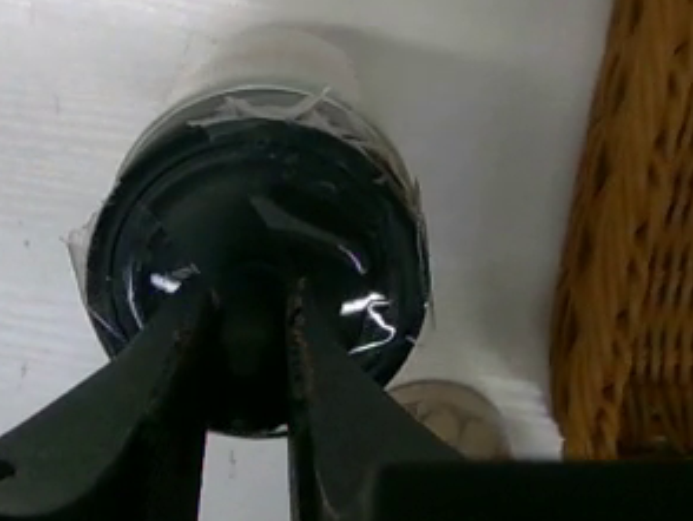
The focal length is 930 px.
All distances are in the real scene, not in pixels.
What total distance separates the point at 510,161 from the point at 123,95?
0.136 metres

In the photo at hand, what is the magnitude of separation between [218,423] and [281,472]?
0.732 ft

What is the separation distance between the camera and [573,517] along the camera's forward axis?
34 mm

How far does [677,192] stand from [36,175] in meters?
0.222

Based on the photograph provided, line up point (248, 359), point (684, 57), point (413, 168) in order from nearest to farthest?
point (248, 359) < point (684, 57) < point (413, 168)

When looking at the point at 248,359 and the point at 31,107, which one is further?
the point at 31,107

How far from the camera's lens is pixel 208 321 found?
13.2 centimetres

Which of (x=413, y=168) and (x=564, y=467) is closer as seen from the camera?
(x=564, y=467)

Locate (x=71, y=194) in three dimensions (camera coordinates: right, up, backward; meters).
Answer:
(-0.097, 0.023, -0.320)

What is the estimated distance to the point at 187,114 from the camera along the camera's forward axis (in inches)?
6.60

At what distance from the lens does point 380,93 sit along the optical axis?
0.315m

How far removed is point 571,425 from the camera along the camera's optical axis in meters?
0.292

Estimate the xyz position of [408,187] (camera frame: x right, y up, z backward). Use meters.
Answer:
(0.012, 0.014, -0.176)

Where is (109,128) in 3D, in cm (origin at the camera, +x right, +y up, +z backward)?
(-8.2, 4.6, -31.4)

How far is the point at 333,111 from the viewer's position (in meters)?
0.169

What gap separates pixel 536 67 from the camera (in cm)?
31.5

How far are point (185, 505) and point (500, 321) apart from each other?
0.245m

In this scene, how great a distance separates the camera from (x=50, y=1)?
0.982 ft

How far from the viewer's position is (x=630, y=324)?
0.926 ft

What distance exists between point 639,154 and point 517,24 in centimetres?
7.2

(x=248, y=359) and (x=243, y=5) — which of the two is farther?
(x=243, y=5)

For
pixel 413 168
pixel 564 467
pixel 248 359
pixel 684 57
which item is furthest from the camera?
pixel 413 168

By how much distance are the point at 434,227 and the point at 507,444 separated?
0.289 feet
